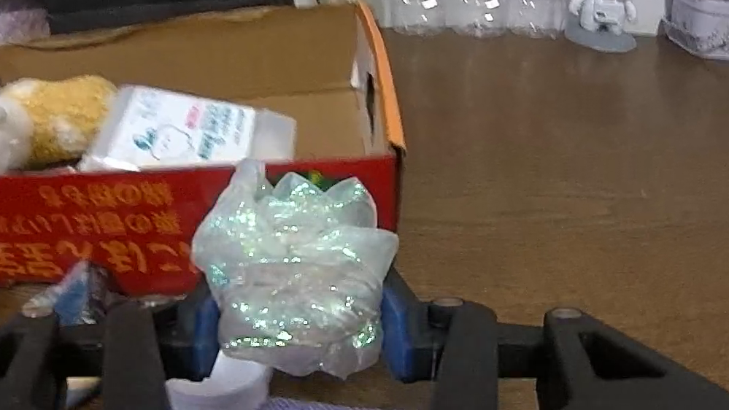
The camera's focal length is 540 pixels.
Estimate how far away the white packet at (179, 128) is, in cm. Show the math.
True span ≈ 8.6 cm
Opposite edges: (101, 128), (295, 128)
Span in pixels = 295 - 101 = 194 px
Distance = focal length × true span / span in pixels = 540 × 8.6 / 194 = 23.9 cm
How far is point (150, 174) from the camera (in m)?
0.201
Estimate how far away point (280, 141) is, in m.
0.236
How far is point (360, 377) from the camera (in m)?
0.191
